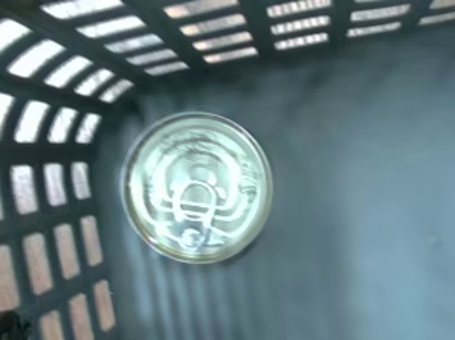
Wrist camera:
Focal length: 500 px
**What would you say the width of the silver metal tin can is? Measure in inches. Roughly is fine.**
Just about 3 in.

**what is distance of the silver metal tin can to the camera
Measure in inches. Roughly is fine.**
It's about 10 in away.

